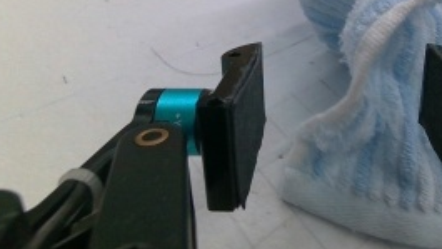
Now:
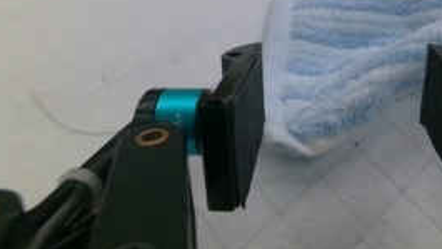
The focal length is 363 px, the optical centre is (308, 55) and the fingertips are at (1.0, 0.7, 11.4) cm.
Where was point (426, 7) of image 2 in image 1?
[427, 10]
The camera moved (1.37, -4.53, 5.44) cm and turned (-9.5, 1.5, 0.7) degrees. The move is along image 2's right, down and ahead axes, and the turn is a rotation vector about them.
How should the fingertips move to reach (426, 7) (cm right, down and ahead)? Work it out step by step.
Match in image 1: (427, 10)
Lens distortion: small
With the camera's turn undone = (427, 10) rotated by (9.5, -1.5, -0.7) degrees = (420, -54)
Disparity in y = -54 - 7 = -61 px
Pixels from centre = -54 - 55 = -109 px
Depth = (focal length * move down - pixels from centre * move ahead) / disparity = (363 * (-4.53) - (-109) * 5.44) / (-61) = (-1644.39 - (-592.96)) / (-61) = -1051.43 / (-61) = 17.2 cm
Right of the camera = (x - centre x) * depth / focal length = (426 - 308) * 17.2 / 363 = 5.6 cm
Down from the camera = (y - centre y) * depth / focal length = (7 - 55) * 17.2 / 363 = -2.3 cm
Offset = (right, down, depth) - fingertips = (5.6, -2.3, 17.2) - (1.0, 0.7, 11.4) = (4.6, -3.0, 5.8) cm
Between the fingers? no
